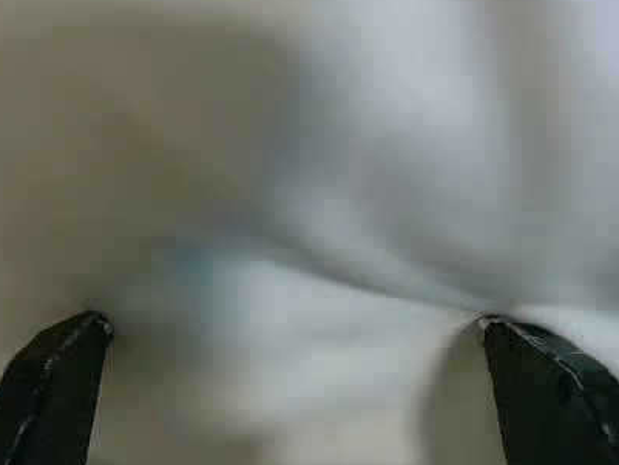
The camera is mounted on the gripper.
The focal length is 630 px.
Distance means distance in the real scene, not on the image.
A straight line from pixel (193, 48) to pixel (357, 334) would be 5 cm long.
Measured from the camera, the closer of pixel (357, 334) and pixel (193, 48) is pixel (193, 48).
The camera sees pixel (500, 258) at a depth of 9 cm.
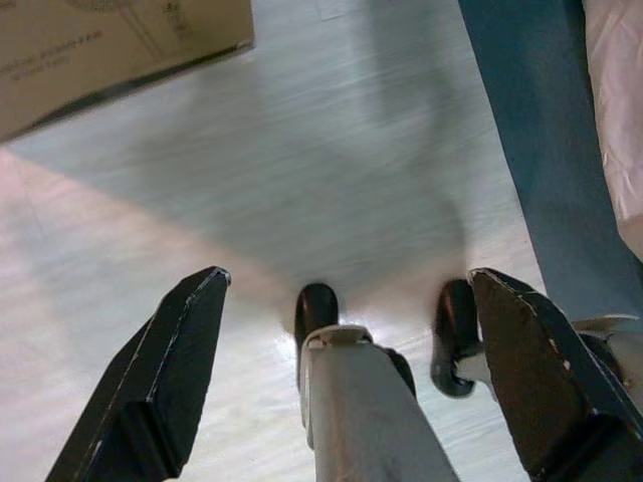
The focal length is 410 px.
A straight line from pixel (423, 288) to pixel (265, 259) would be 25 cm long.
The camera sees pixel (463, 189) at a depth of 64 cm.
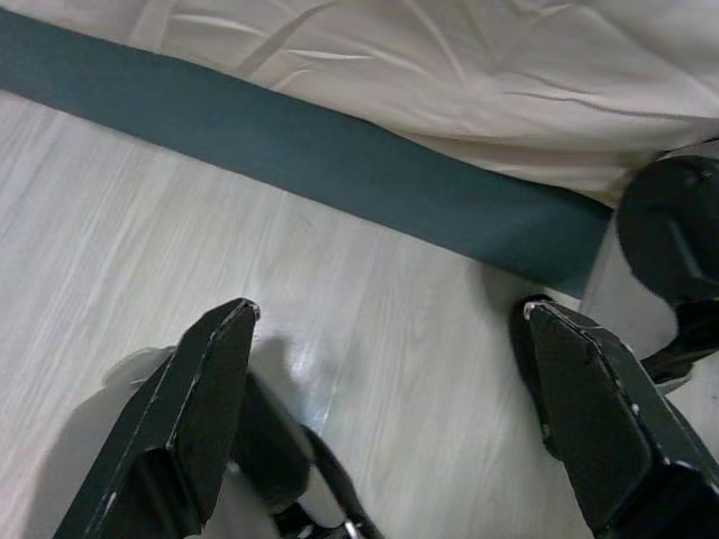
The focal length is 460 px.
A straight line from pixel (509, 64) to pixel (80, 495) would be 27 cm long.
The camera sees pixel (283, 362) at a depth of 52 cm.
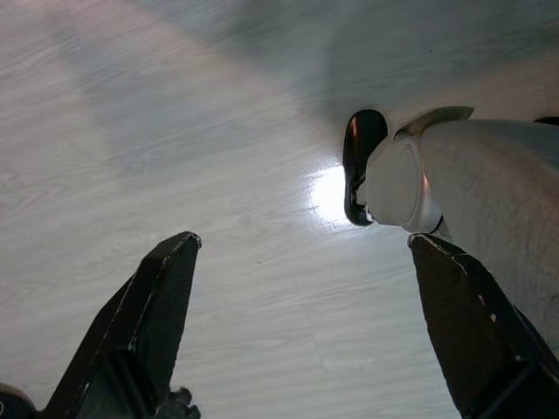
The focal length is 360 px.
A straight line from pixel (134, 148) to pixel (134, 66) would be 13 cm long.
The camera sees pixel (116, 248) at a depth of 65 cm.
